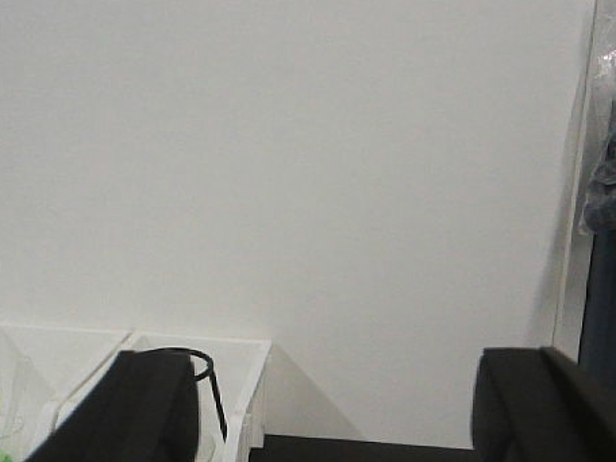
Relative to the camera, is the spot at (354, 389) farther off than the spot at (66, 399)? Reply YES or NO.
YES

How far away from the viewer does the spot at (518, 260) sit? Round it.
about 72 cm

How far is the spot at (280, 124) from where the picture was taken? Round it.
about 71 cm

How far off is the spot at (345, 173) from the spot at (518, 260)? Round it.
about 21 cm

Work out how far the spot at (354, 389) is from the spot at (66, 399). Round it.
about 31 cm

